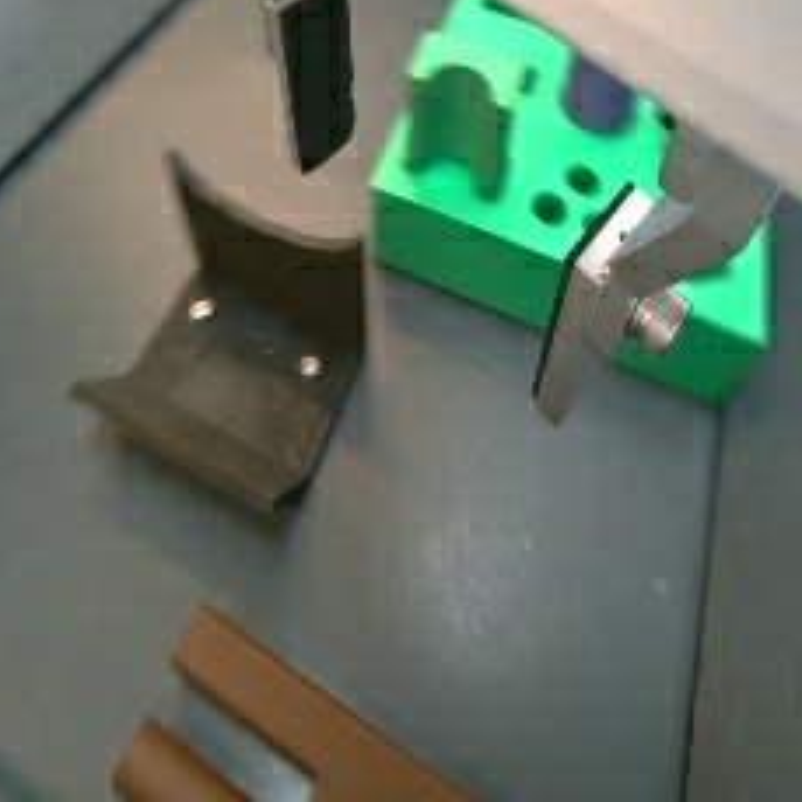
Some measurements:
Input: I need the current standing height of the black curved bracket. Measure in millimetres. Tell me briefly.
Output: Its top is 62 mm up.
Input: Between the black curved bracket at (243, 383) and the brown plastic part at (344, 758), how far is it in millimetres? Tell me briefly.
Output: I'd say 162 mm.
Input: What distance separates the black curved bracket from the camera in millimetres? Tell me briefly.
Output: Somewhere near 318 mm.
